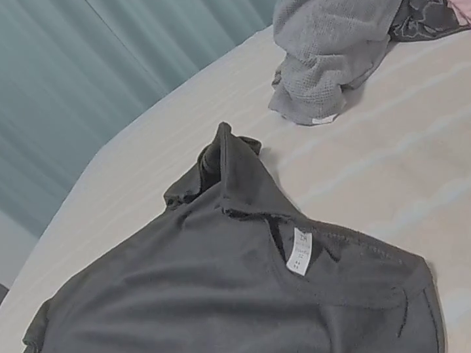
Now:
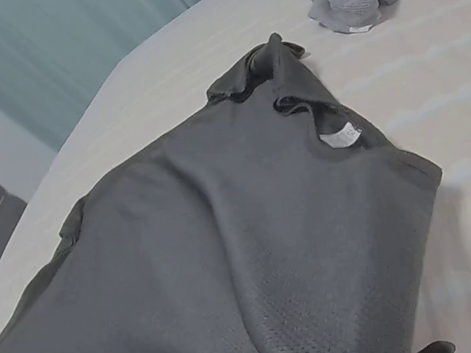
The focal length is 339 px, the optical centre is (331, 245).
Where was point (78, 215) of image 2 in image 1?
[42, 321]
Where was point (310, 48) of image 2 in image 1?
[269, 144]
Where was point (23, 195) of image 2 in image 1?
[5, 282]
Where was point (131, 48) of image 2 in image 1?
[110, 135]
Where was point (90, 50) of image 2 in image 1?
[69, 137]
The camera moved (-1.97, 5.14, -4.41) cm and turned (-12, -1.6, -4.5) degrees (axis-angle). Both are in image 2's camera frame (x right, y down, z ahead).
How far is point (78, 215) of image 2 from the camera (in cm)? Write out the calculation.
Same point in image 1: (42, 321)
Lens distortion: too large to triangulate
Depth ~ 49.9 cm
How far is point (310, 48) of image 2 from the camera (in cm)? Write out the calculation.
Same point in image 1: (269, 144)
Lens distortion: too large to triangulate
Depth ~ 40.2 cm
